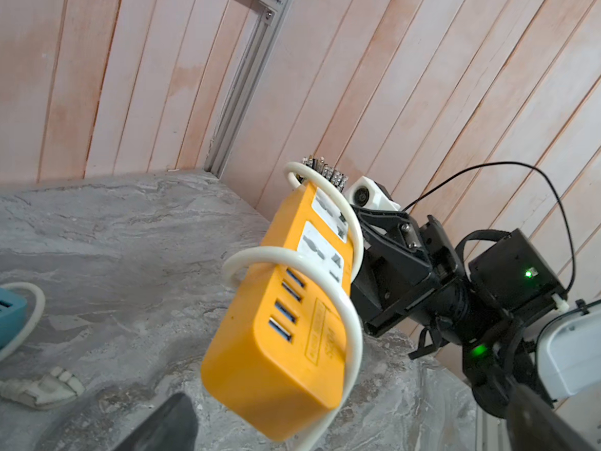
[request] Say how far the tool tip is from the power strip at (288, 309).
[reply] 4.4 centimeters.
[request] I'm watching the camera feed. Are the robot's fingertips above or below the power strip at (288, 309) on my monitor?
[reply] Below.
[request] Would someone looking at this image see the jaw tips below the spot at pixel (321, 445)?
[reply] No.
